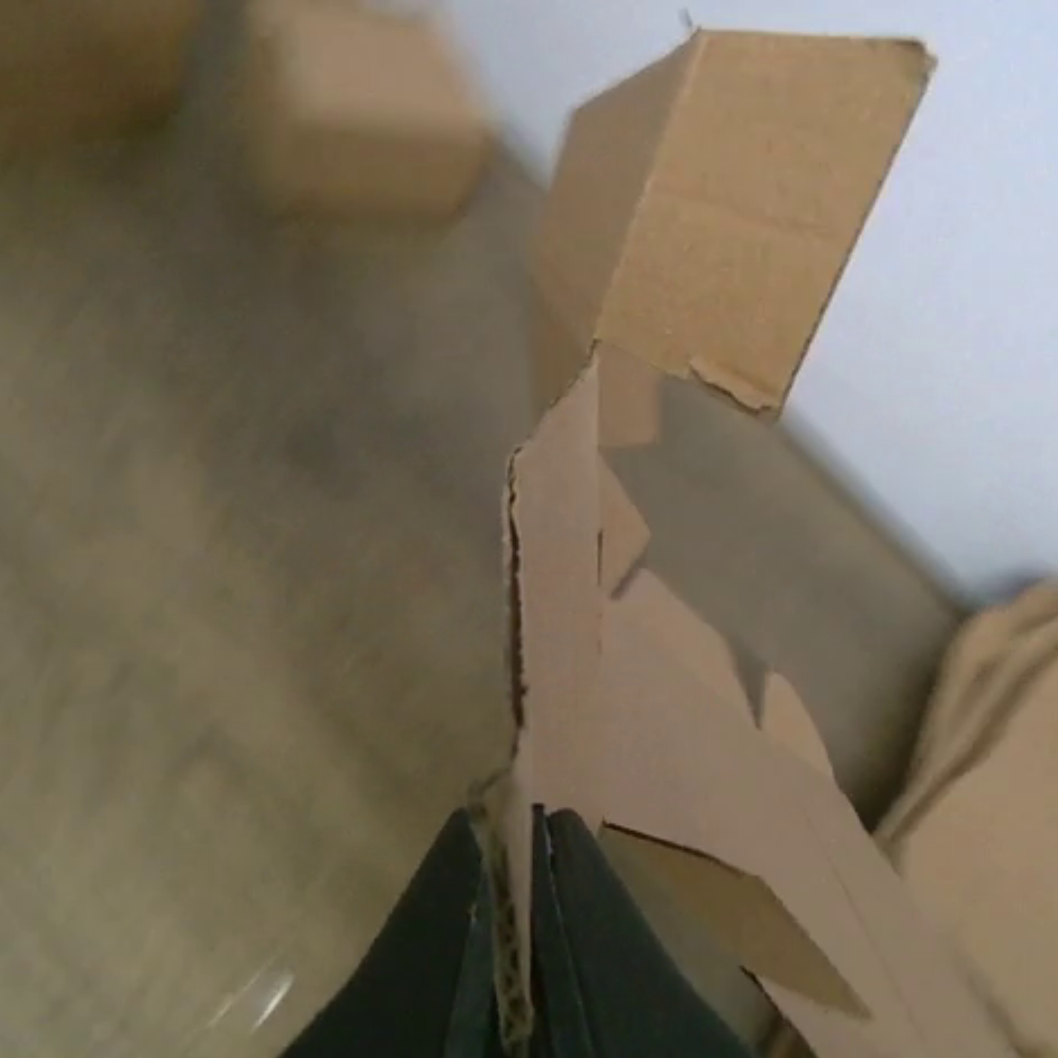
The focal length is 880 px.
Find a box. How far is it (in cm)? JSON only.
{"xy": [364, 122], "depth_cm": 45.4}
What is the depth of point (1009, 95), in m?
0.433
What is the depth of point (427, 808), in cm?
34.9
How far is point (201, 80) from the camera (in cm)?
49.2
